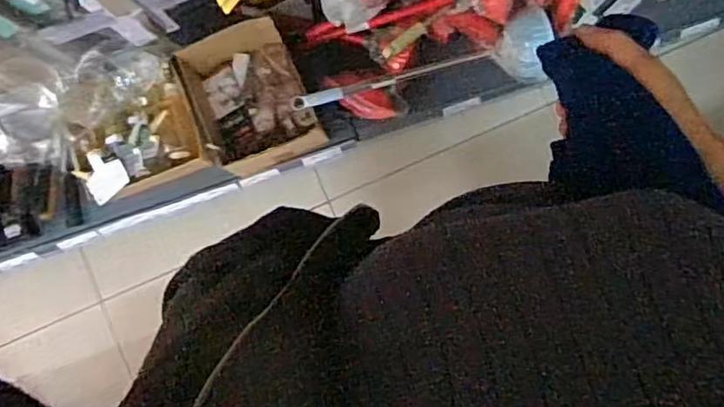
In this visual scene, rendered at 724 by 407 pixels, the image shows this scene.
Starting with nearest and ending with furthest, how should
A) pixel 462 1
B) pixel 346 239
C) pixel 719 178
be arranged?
pixel 719 178
pixel 346 239
pixel 462 1

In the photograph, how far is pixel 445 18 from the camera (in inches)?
50.17

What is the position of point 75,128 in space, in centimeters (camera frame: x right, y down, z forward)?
(-57.6, -15.6, 130.2)

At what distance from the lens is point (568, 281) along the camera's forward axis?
0.442 m

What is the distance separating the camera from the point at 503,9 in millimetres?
1175

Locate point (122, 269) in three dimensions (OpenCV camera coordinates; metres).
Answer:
(-0.576, 0.157, 1.572)

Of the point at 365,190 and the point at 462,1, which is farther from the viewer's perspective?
the point at 365,190

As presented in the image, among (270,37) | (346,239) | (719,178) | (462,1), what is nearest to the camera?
(719,178)

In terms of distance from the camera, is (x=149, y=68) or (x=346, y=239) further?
(x=149, y=68)

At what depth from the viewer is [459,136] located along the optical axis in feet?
4.628

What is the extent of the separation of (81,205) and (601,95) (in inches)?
47.94

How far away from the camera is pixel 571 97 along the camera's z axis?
0.430 m

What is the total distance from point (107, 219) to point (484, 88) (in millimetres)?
871

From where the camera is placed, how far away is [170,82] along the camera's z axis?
4.517ft

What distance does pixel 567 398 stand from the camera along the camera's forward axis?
429mm

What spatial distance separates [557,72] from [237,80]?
1.032 m

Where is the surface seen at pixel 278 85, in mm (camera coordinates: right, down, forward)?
(-173, -253, 1323)

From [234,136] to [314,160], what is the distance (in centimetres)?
18.4

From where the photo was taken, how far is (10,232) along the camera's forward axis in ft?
4.519

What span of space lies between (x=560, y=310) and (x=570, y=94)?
156 millimetres

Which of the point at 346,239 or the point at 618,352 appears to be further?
the point at 346,239

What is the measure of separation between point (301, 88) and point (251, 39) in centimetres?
17.0

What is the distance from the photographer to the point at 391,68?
1229 mm
